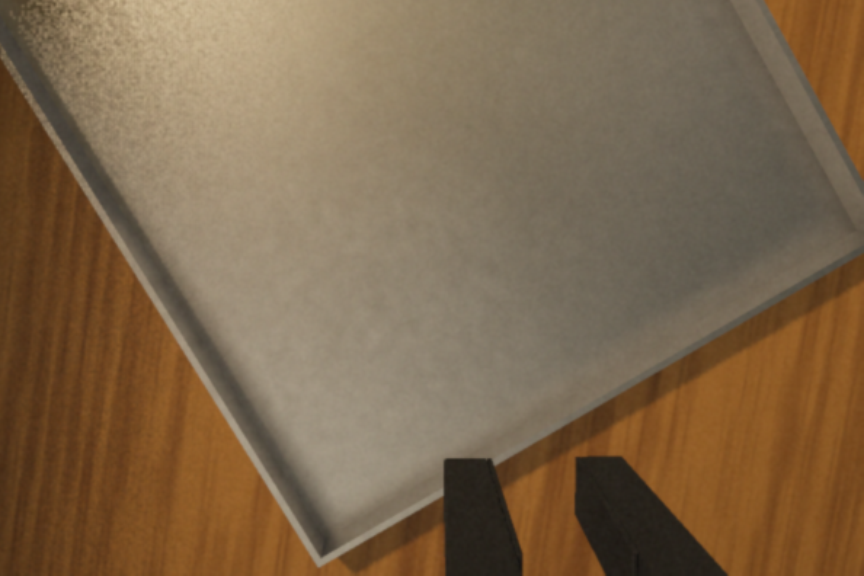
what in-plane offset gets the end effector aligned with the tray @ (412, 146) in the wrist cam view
Left 1.4cm / up 5.6cm.

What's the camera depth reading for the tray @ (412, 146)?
31.9cm.

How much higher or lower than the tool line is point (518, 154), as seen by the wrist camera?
Up 5.2cm.

